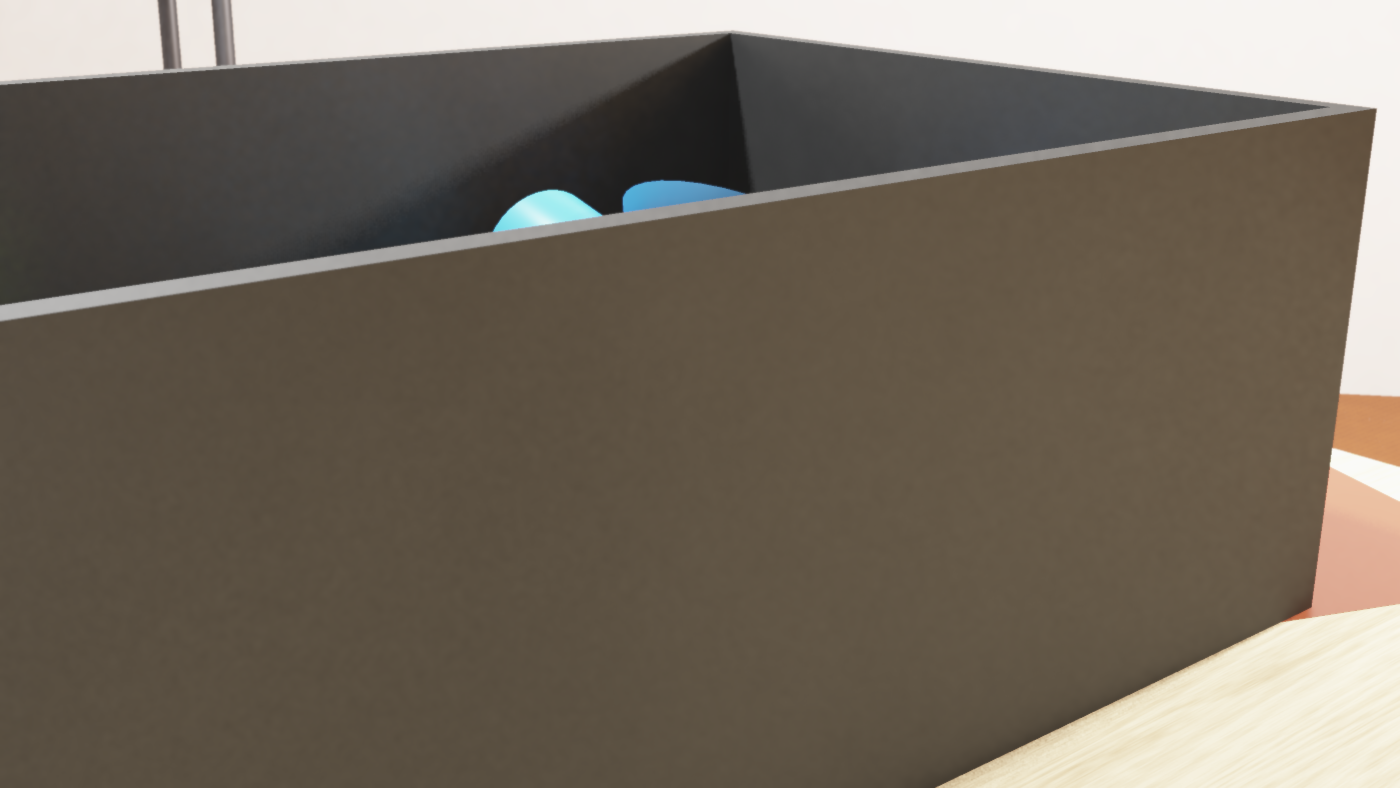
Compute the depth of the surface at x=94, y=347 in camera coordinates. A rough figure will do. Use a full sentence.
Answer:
In camera coordinates, the surface at x=94, y=347 has a depth of 36 centimeters.
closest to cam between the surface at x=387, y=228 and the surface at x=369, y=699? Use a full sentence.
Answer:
Of the surface at x=387, y=228 and the surface at x=369, y=699, the shallower in depth is the surface at x=369, y=699.
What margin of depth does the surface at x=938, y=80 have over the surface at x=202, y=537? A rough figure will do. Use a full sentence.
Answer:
The surface at x=938, y=80 is farther from the camera than the surface at x=202, y=537 by 45 centimeters.
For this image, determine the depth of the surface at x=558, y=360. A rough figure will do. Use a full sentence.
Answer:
In this image, the depth of the surface at x=558, y=360 is roughly 44 centimeters.
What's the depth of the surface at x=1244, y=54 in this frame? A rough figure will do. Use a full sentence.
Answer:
The depth of the surface at x=1244, y=54 is 384 centimeters.
